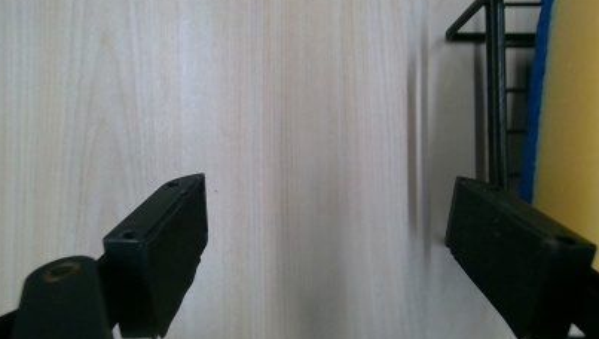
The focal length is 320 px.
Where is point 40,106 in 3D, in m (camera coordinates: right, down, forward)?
(-0.130, -0.032, 0.159)

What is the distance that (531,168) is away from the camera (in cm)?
12.8

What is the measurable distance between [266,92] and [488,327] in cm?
16.6

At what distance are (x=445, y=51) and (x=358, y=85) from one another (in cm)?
4.9

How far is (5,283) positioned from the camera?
0.518 feet

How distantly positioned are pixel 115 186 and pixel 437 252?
0.17 meters

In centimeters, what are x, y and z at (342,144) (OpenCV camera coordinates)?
(2.2, -1.2, 16.5)

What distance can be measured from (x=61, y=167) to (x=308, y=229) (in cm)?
12.8

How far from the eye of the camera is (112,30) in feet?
0.53

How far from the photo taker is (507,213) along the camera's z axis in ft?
0.23

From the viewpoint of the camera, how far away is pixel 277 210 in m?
0.16

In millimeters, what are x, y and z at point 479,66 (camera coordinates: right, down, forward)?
(93, -54, 168)

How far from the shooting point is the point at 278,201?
0.16 meters

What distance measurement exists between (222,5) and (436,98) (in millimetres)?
120

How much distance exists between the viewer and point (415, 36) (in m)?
0.17

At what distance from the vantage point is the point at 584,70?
0.358ft

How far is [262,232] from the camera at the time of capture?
0.536 ft

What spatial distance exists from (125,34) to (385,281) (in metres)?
0.18
